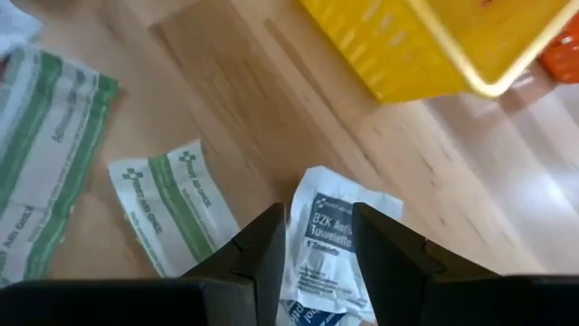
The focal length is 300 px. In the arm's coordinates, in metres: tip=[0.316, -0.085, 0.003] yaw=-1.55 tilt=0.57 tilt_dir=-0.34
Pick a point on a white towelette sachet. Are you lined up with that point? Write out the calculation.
White towelette sachet: pixel (334, 237)
Where the gripper would land: (313, 213)
Offset right in the picture ≈ 0.010 m
Offset up in the picture ≈ -0.010 m
Picture right, in the arm's axes = (cos(yaw), sin(yaw)) = (cos(-1.55), sin(-1.55)) = (0.021, -1.000)
Picture up, in the arm's axes = (-sin(yaw), cos(yaw)) = (1.000, 0.021)
Move = offset right · picture right + offset up · picture up = 0.010 · (0.021, -1.000) + (-0.010) · (1.000, 0.021) = (-0.010, -0.010) m
Goal = tip + move = (0.316, -0.085) + (-0.010, -0.010) = (0.306, -0.095) m
Length of the move = √((-0.010)² + (-0.010)²) = 0.014 m
Lined up (within 0.02 m)? 0.014 < 0.02, so yes
